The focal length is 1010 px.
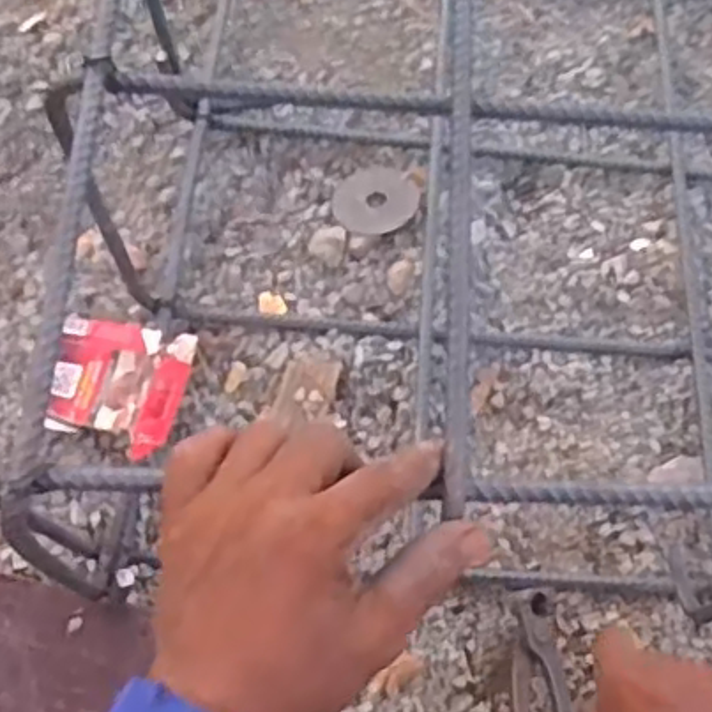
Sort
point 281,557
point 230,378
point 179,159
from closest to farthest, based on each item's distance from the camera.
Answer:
1. point 281,557
2. point 230,378
3. point 179,159

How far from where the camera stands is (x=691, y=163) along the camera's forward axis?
0.777 metres

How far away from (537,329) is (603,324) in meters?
0.048

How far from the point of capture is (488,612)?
65.1 centimetres

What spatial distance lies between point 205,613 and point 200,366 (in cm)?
36.1

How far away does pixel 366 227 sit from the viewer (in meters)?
0.749

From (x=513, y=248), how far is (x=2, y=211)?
0.386 m

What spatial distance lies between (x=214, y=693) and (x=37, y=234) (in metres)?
0.502

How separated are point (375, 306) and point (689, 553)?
0.277 m

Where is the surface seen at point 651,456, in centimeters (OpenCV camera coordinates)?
(20.3, 6.9, 68.6)

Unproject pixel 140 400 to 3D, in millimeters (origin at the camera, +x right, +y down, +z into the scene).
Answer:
(-142, 29, 670)

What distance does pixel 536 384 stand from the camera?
70.9cm

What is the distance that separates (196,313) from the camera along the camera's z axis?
730 millimetres

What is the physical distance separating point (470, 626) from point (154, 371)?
0.267m

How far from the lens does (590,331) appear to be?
0.733m

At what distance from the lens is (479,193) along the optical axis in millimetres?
769

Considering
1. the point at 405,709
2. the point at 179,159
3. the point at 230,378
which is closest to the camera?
the point at 405,709

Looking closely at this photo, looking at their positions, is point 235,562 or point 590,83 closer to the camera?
point 235,562

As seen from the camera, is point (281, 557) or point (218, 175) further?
point (218, 175)

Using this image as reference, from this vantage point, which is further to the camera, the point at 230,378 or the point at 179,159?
the point at 179,159

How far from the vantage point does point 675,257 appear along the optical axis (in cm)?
73.4

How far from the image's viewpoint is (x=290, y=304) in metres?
0.737

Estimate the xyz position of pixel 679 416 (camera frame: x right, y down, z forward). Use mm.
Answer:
(225, 42, 694)
